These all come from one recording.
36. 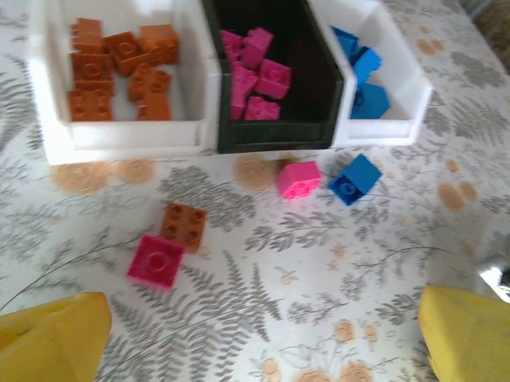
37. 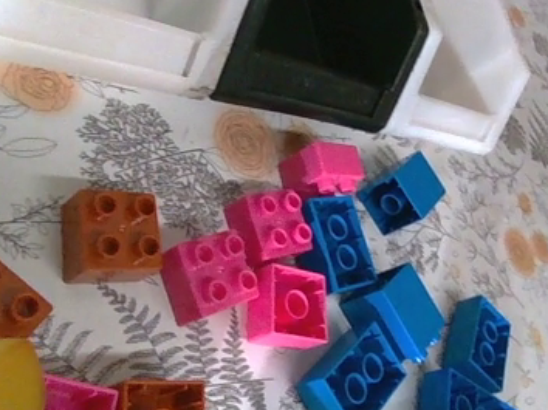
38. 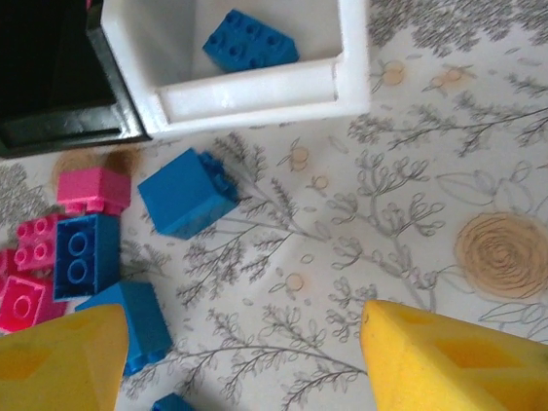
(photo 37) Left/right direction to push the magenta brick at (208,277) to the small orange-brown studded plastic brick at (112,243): left.
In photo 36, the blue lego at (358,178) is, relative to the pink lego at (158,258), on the right.
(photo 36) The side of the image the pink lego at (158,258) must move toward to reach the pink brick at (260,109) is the right.
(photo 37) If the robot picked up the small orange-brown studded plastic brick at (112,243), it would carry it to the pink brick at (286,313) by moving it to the right in the frame.
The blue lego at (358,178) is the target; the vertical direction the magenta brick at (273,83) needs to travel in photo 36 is down.
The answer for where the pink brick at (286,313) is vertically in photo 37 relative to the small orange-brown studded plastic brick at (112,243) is down.
